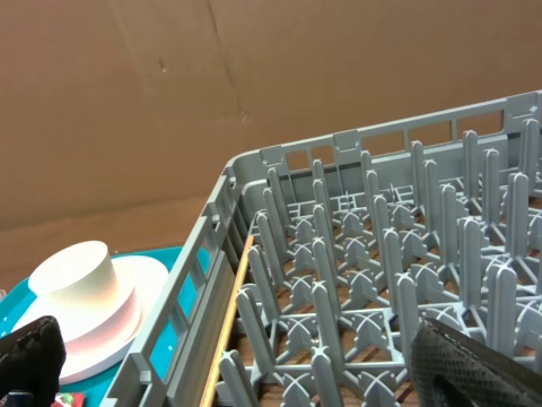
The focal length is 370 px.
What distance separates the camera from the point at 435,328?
90 millimetres

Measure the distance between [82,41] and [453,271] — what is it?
1.955ft

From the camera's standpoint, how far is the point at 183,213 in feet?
2.014

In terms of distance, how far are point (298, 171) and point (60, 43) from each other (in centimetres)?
44.0

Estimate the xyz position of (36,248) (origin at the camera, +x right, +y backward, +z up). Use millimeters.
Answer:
(-435, -639, -83)

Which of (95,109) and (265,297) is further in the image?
(95,109)

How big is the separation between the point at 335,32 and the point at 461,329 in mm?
410

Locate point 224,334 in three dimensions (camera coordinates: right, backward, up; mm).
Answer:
(-40, -310, -111)

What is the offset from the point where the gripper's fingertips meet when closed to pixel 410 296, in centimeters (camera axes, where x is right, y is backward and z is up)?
(9.4, -13.7, -2.2)

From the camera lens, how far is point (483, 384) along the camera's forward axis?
73 mm

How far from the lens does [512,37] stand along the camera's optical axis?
499 mm

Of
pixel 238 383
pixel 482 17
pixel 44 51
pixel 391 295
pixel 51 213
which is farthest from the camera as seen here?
pixel 51 213

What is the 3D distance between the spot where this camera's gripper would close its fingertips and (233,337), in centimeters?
24.4

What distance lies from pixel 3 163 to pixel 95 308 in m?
0.545

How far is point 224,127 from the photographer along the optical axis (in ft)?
1.956

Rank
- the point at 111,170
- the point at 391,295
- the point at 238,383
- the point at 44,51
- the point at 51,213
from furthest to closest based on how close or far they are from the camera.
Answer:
the point at 51,213
the point at 111,170
the point at 44,51
the point at 391,295
the point at 238,383

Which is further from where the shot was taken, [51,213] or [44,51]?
[51,213]

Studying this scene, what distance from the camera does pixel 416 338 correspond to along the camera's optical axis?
0.098m

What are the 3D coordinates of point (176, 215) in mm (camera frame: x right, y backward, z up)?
(-161, -611, -20)

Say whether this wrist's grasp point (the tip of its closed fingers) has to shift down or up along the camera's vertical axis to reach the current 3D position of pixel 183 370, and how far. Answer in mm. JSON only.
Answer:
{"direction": "down", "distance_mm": 81}

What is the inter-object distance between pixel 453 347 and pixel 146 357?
0.185 metres

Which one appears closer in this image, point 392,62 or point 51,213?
point 392,62

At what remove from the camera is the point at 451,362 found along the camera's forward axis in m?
0.083

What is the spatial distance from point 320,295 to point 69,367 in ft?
0.803

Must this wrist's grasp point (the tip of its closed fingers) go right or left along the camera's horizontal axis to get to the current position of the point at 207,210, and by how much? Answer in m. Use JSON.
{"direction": "left", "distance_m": 0.054}

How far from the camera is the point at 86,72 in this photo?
57.6 cm

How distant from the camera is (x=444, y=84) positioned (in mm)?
533
